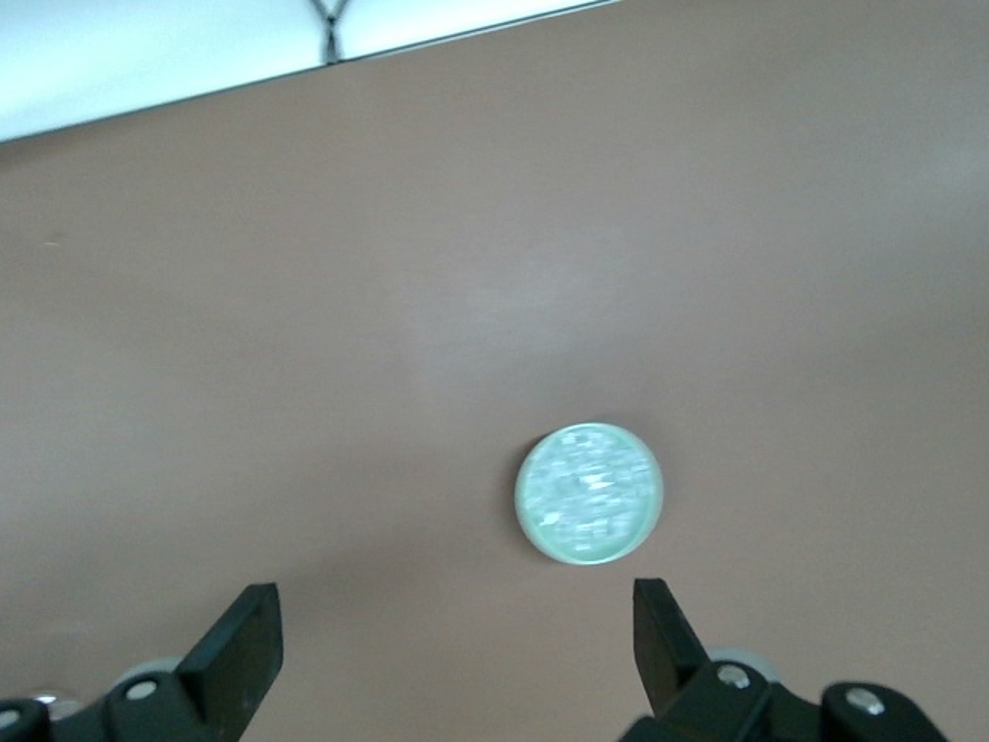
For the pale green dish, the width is 0.140 m.
